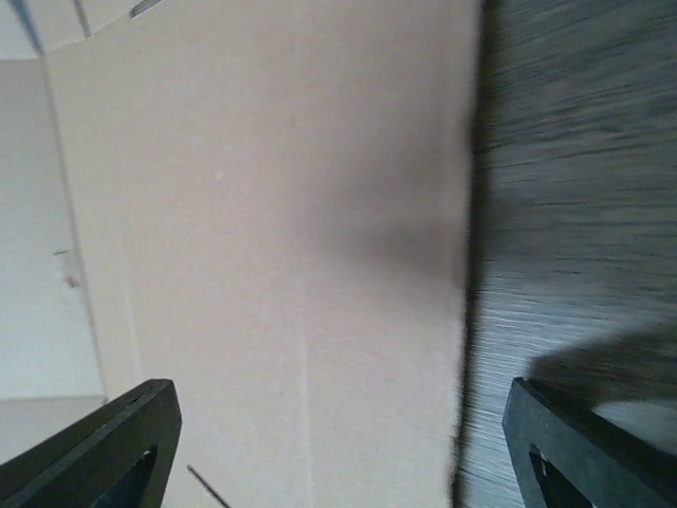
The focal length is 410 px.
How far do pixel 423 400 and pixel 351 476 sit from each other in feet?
0.169

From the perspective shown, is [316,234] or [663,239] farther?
[316,234]

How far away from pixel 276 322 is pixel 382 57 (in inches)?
3.96

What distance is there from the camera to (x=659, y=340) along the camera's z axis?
7.6 centimetres

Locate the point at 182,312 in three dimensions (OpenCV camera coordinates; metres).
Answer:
(-0.082, 0.031, 0.218)

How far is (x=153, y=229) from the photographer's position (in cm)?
22.5

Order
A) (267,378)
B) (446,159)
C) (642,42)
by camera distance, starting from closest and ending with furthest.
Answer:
(642,42)
(446,159)
(267,378)

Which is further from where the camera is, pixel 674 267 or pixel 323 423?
pixel 323 423

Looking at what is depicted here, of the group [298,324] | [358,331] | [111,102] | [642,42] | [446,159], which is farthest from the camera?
[111,102]

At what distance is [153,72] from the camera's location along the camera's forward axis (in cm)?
19.2

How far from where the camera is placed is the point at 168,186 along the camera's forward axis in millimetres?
203

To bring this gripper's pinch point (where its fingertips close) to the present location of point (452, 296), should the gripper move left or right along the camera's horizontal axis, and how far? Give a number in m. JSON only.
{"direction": "right", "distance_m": 0.028}

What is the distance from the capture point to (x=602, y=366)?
8.3 centimetres

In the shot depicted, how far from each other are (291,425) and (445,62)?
0.465ft

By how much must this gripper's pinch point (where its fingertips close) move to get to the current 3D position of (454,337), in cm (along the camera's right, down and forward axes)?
(2.9, -1.3, 1.1)

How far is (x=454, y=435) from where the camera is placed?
0.112m

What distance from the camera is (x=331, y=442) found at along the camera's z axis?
15.1 centimetres

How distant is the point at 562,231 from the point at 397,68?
0.056 meters

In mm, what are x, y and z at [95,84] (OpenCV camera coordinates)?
(-145, -102, 245)

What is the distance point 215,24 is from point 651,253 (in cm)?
15.4

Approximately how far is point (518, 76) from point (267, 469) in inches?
7.21

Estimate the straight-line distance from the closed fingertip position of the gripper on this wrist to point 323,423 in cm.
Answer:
6.4

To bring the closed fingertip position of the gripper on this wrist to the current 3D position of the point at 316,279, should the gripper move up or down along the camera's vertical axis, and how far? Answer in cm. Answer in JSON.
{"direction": "up", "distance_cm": 2.6}

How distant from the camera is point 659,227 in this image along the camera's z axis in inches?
2.87

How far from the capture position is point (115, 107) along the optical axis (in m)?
0.231

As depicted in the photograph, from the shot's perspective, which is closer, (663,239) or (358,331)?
(663,239)

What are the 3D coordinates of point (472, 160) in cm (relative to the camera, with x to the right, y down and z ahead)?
(3.1, -2.1, 9.5)
